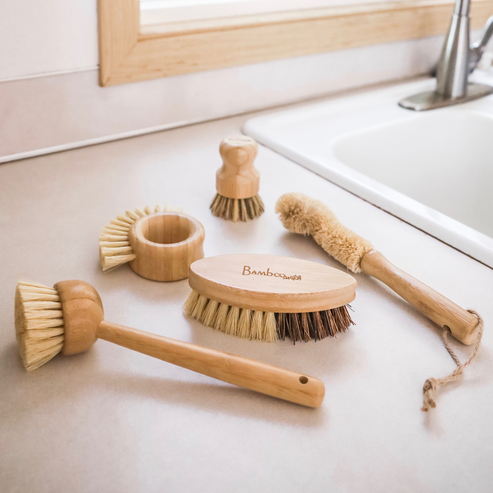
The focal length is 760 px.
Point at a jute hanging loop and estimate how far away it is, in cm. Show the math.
Pixel: (452, 375)
Edges: (422, 410), (480, 315)
Apparent span = sqrt((480 - 422)**2 + (410 - 315)**2) = 111 px
Actual span ~ 8.1 cm
Depth = focal length * actual span / apparent span = 760 * 8.1 / 111 = 55.5 cm
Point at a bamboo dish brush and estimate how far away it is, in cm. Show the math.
Pixel: (87, 325)
Edges: (15, 307), (323, 394)
Apparent span = sqrt((323 - 15)**2 + (394 - 307)**2) = 320 px
Actual span ~ 22.8 cm
Depth = focal length * actual span / apparent span = 760 * 22.8 / 320 = 54.1 cm
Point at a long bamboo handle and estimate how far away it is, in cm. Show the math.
Pixel: (220, 366)
Edges: (98, 328), (323, 395)
Apparent span = sqrt((323 - 98)**2 + (395 - 328)**2) = 235 px
Actual span ~ 16.5 cm
Depth = focal length * actual span / apparent span = 760 * 16.5 / 235 = 53.4 cm
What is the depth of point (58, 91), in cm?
81.4
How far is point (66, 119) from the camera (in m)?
0.835
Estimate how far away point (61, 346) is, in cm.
54.7
